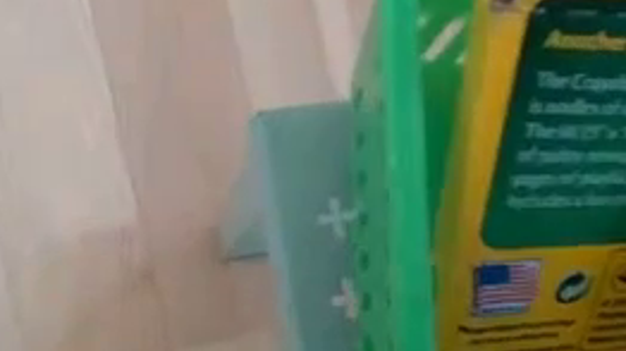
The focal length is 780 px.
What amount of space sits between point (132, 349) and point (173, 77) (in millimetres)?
98

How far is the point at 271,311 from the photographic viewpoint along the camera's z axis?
0.283 m

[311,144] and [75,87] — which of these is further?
[75,87]

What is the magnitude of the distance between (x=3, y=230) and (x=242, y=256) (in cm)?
8.1

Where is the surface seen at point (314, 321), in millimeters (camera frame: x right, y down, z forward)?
(0, 29, 150)

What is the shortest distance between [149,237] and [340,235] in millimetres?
141

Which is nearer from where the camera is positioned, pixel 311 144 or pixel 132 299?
pixel 311 144

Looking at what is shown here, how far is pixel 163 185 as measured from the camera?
11.16 inches

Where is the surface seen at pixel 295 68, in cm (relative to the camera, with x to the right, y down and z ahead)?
(-0.6, -3.9, 30.1)

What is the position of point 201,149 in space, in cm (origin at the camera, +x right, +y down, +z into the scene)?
(-4.0, -0.9, 28.9)

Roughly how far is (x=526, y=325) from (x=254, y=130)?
0.219 feet

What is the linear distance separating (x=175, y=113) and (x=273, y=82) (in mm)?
38

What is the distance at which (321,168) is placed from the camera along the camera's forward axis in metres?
0.155

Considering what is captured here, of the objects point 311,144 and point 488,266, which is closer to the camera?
point 488,266

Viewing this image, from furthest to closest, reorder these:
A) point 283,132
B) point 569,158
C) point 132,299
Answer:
1. point 132,299
2. point 283,132
3. point 569,158

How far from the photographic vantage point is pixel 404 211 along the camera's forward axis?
9.1cm

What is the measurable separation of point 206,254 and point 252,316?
0.091 feet

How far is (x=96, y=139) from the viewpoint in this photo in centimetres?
28.1

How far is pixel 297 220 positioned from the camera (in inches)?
5.99

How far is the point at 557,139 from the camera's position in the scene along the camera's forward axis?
0.347 ft

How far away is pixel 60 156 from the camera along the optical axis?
0.278 meters

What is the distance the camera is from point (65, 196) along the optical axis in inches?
10.86

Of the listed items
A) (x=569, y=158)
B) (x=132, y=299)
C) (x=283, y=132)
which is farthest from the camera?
(x=132, y=299)
